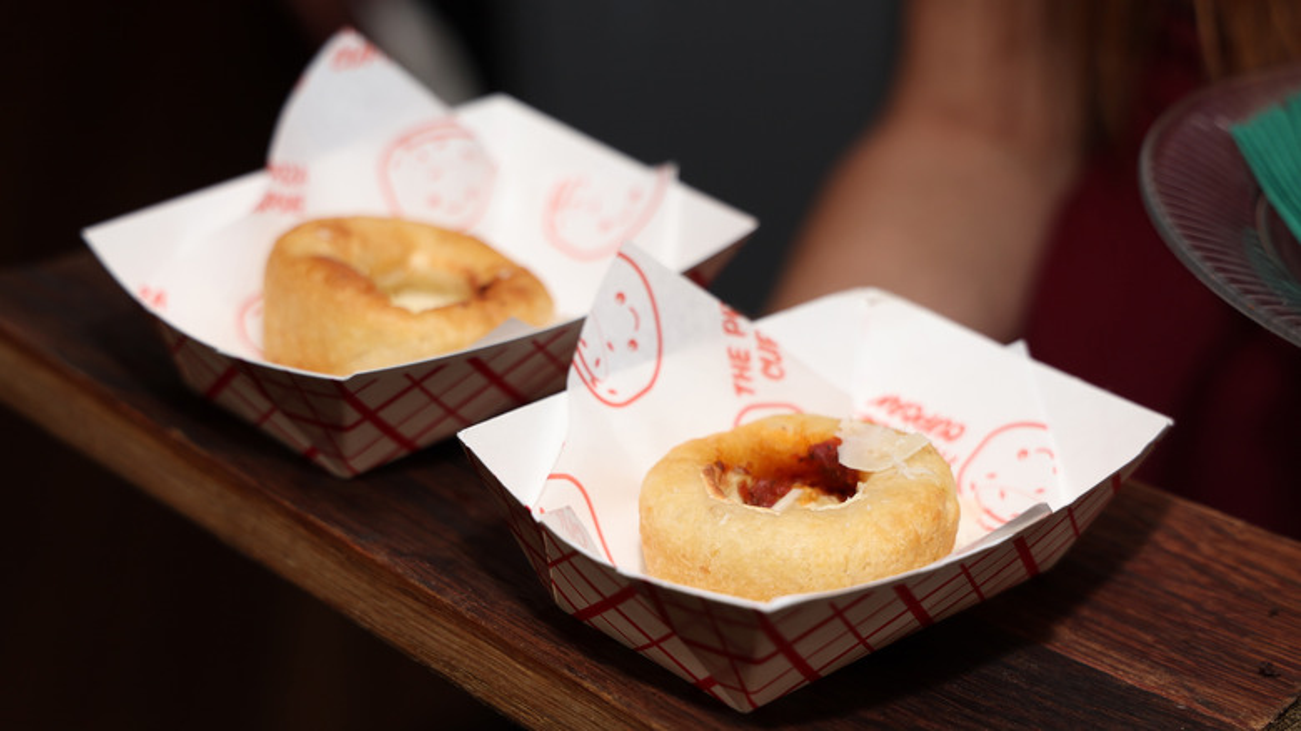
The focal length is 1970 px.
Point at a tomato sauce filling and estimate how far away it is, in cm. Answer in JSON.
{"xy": [796, 476], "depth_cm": 43.1}
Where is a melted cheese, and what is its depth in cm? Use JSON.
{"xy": [876, 446], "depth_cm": 42.2}
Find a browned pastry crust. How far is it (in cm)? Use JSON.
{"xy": [793, 531], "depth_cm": 39.6}
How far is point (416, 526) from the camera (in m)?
0.443
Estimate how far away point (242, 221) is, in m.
0.523
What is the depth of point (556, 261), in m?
0.553
